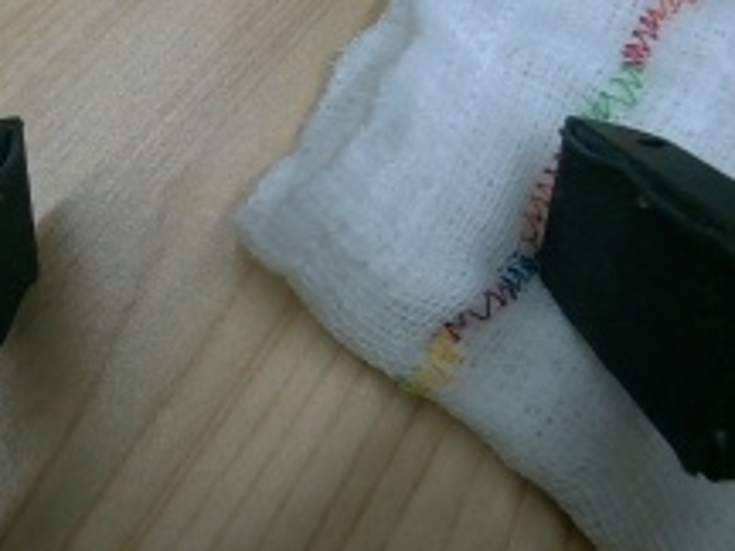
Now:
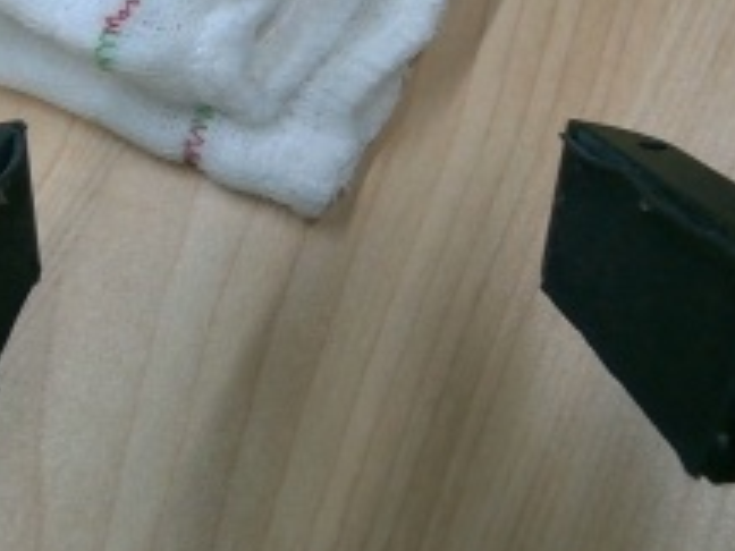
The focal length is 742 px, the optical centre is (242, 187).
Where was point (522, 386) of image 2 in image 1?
out of view
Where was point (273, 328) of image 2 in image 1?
out of view
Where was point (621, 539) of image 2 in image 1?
out of view
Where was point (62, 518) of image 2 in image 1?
out of view
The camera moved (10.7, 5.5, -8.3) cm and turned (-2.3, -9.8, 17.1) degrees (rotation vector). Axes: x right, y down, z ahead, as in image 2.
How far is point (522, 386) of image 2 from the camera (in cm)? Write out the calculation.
Same point in image 1: out of view, so can't triangulate
Depth: about 12.4 cm
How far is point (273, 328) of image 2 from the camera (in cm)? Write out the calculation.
Same point in image 1: out of view, so can't triangulate
Depth: about 13.6 cm
